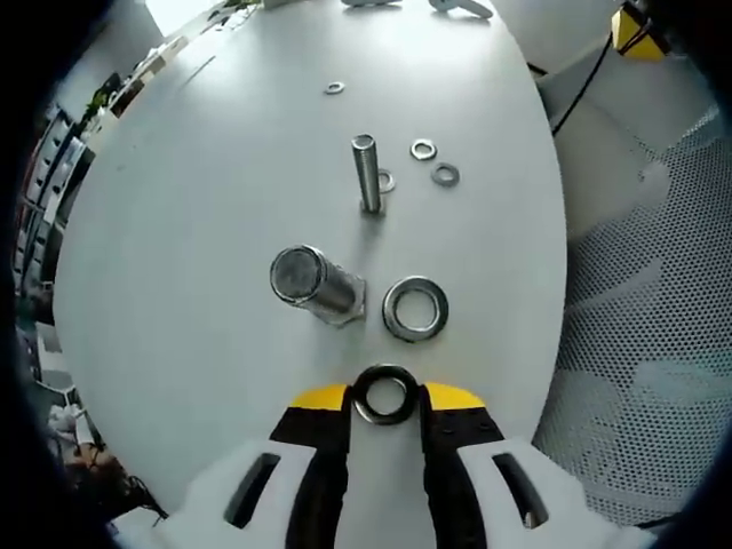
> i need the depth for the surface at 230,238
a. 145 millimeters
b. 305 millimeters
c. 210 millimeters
a.
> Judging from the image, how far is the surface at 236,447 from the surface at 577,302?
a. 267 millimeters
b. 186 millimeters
a.
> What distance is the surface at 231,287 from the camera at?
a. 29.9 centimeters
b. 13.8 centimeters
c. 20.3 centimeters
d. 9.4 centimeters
b.
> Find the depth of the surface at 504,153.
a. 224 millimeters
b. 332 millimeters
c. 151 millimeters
c.
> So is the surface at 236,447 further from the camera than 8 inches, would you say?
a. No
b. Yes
a.
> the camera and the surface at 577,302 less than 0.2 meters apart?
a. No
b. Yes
b.
